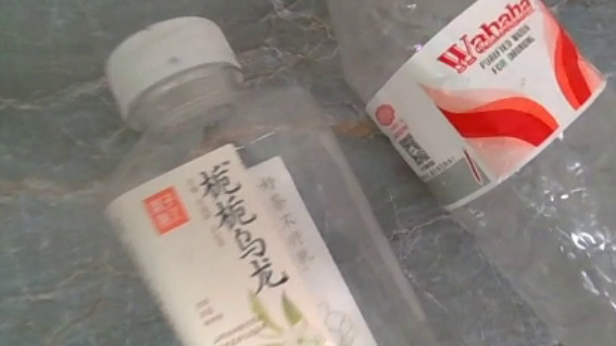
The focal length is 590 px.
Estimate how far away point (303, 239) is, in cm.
17.1
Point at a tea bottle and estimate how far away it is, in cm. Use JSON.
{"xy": [249, 316], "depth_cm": 16.1}
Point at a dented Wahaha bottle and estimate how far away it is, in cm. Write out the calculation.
Position in the image: (533, 167)
Edges: (439, 200), (595, 68)
Apparent size = sqrt((595 - 439)**2 + (200 - 68)**2) = 204 px
Real size ~ 6.6 cm
Depth = focal length * real size / apparent size = 590 * 6.6 / 204 = 19.1 cm
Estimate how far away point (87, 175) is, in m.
0.202
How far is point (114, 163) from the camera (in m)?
0.205
